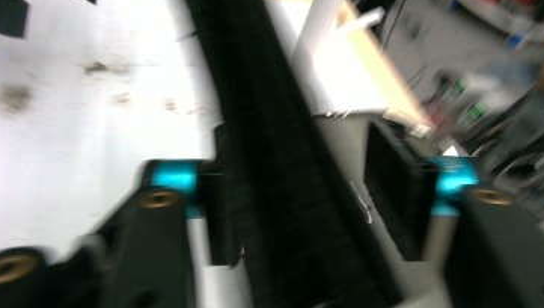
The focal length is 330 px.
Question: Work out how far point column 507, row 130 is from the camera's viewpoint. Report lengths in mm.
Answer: 1238 millimeters

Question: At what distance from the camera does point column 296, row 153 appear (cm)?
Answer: 9.1 centimeters

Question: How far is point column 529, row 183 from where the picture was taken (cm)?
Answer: 132.9 centimeters

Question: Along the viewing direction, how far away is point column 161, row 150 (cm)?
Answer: 25.6 centimeters

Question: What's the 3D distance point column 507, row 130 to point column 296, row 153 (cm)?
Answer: 146.2 centimeters

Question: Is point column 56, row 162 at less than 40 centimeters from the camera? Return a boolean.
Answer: True

